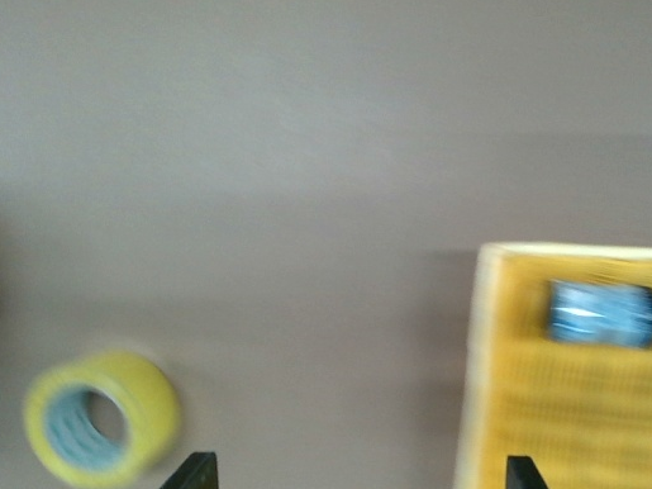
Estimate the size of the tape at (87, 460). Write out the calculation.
Real size ≈ 11.7 cm
Edge pixels: (83, 359), (124, 485)
Size in the image = √((124 − 83)² + (485 − 359)²) = 133 px
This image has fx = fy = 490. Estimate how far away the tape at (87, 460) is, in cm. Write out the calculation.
Distance = focal length × real size / size in the image = 490 × 11.7 / 133 = 43.1 cm
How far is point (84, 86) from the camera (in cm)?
42.8
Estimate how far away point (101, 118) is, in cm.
43.0
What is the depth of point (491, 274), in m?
0.343
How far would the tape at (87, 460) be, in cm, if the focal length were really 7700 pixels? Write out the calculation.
Distance = focal length × real size / size in the image = 7700 × 11.7 / 133 = 677.4 cm
